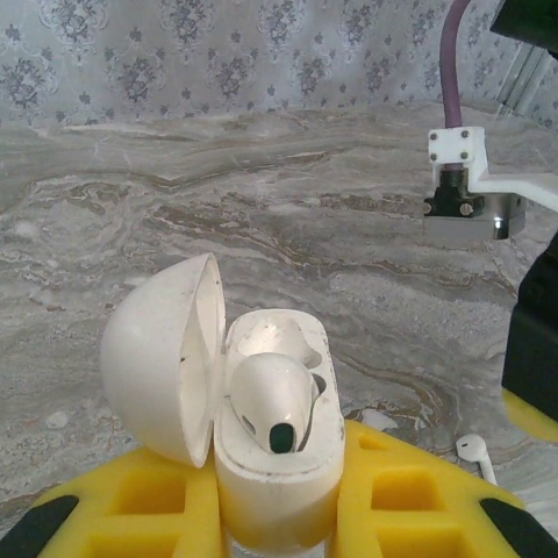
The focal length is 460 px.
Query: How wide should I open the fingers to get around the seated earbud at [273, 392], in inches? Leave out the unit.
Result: 0.5
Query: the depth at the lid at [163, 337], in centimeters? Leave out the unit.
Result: 6.6
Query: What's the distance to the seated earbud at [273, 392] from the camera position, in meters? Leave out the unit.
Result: 0.067
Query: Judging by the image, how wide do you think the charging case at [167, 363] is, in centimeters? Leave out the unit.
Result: 4.4
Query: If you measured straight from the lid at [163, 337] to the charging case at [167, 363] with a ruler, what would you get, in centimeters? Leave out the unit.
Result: 0.4
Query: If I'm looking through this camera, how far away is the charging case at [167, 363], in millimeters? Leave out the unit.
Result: 64
